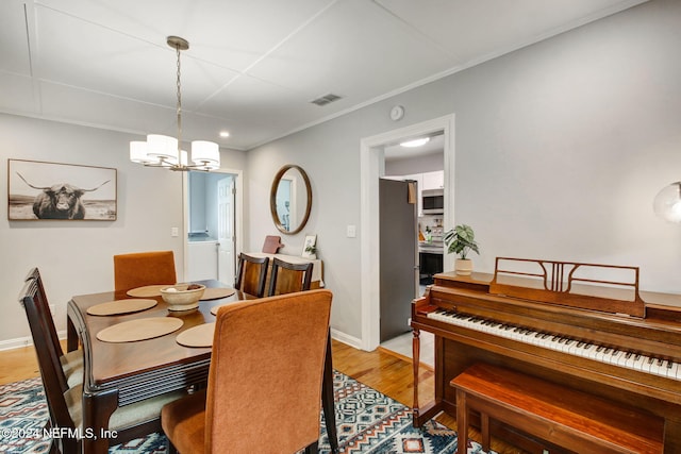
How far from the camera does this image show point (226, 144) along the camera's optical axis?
15.3ft

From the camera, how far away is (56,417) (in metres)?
1.27

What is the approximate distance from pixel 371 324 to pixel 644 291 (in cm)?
210

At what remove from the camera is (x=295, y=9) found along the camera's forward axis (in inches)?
67.8

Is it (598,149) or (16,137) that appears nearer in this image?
(598,149)

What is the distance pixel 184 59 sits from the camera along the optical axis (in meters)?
2.24

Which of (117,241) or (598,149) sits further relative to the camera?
(117,241)

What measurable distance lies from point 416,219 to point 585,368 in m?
2.46

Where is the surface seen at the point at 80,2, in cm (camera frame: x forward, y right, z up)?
(165, -134, 116)

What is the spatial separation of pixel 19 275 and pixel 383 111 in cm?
409

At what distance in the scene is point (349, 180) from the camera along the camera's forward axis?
3291 millimetres

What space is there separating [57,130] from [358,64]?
3.46m

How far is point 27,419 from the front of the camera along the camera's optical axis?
208 centimetres

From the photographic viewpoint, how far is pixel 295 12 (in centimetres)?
175

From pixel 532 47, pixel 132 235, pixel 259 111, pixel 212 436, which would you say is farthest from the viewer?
pixel 132 235

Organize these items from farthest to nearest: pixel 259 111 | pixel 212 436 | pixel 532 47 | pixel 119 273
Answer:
pixel 259 111, pixel 119 273, pixel 532 47, pixel 212 436

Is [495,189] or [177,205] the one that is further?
[177,205]

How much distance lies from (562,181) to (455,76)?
3.59 feet

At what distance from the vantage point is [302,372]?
4.25 feet

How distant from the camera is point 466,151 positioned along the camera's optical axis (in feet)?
7.72

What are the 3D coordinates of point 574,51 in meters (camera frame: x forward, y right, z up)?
(1.87, 1.36, 1.03)

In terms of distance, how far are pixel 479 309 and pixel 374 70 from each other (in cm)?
186

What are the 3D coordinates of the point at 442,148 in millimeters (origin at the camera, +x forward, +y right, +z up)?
(5328, 1690, 1309)
